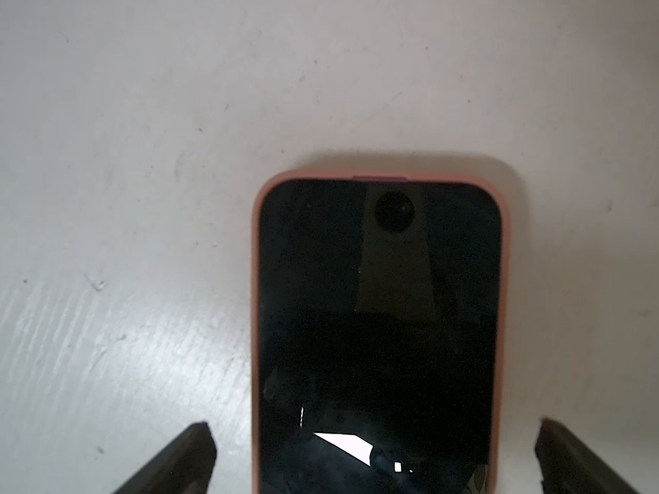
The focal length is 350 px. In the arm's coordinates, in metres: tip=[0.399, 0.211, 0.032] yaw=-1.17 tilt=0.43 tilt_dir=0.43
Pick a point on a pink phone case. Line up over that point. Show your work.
Pink phone case: at (303, 174)
Going straight down, the gripper lands at: (371, 414)
Offset right in the picture ≈ -0.021 m
Offset up in the picture ≈ 0.070 m
Picture right, in the arm's axes = (cos(yaw), sin(yaw)) = (cos(-1.17), sin(-1.17)) = (0.390, -0.921)
Picture up, in the arm's axes = (-sin(yaw), cos(yaw)) = (0.921, 0.390)
Move = offset right × picture right + offset up × picture up = -0.021 × (0.390, -0.921) + 0.070 × (0.921, 0.390) = (0.056, 0.047) m
Goal = tip + move = (0.399, 0.211) + (0.056, 0.047) = (0.455, 0.258) m
Length of the move = √(0.056² + 0.047²) = 0.073 m
Lined up before moving (within 0.02 m)? 0.073 ≥ 0.02, so no
